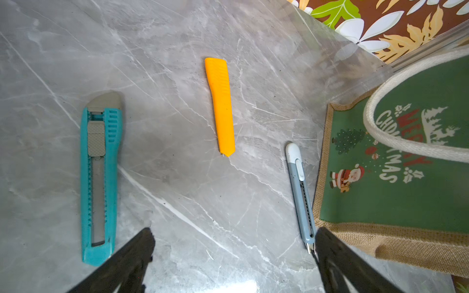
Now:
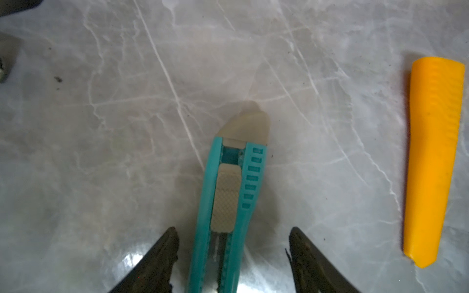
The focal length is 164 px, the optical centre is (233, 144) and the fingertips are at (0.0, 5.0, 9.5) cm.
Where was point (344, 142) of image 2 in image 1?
[175, 104]
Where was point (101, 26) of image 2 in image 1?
out of view
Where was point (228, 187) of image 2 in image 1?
[96, 132]
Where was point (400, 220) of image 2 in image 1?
[216, 137]
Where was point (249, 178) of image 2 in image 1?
[110, 126]
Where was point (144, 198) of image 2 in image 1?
[38, 154]
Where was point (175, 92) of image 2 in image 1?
[50, 90]
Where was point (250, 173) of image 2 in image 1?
[110, 124]
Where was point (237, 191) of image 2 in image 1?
[103, 133]
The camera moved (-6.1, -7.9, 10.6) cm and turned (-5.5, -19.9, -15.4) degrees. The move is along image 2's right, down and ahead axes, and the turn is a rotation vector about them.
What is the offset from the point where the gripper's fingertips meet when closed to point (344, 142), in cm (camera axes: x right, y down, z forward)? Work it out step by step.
Same point in image 1: (175, 104)
Lens distortion: small
Without the rotation = (175, 104) rotated by (5.5, 19.9, 15.4) degrees = (247, 83)
Shift in x = 247 - 344 = -97 px
Pixels from centre = 247 - 233 = 14 px
Depth = (focal length * move right - pixels from centre * move ahead) / shift = (164 * (-6.1) - 14 * 10.6) / (-97) = (-1000.4 - 148.4) / (-97) = -1148.8 / (-97) = 11.8 cm
Right of the camera = (x - centre x) * depth / focal length = (344 - 233) * 11.8 / 164 = 8.0 cm
Down from the camera = (y - centre y) * depth / focal length = (142 - 144) * 11.8 / 164 = -0.1 cm
Offset = (right, down, depth) - fingertips = (8.0, -0.1, 11.8) - (0.0, 5.0, 9.5) = (8.0, -5.1, 2.3) cm
Between the fingers? no
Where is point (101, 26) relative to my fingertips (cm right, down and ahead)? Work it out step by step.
Same point in image 1: out of view, so can't triangulate
Depth: about 10.1 cm
Right of the camera: about -8.1 cm
Down from the camera: about -6.8 cm
Offset = (right, down, depth) - fingertips = (-8.1, -6.8, 10.1) - (0.0, 5.0, 9.5) = (-8.1, -11.8, 0.6) cm
Between the fingers? no
